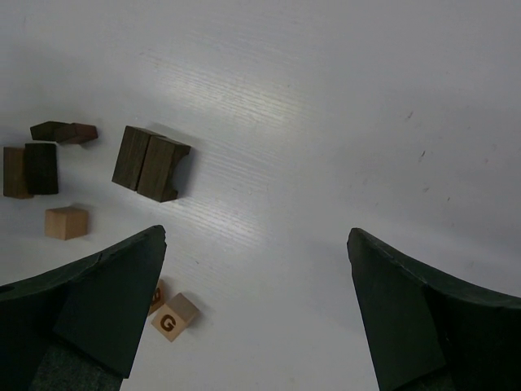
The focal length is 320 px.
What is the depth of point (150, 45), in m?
0.329
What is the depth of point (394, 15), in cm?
27.0
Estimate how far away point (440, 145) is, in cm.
27.0
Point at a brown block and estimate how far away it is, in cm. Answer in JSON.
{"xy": [174, 317], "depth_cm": 31.8}
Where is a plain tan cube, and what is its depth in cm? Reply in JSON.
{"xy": [66, 223], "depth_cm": 34.3}
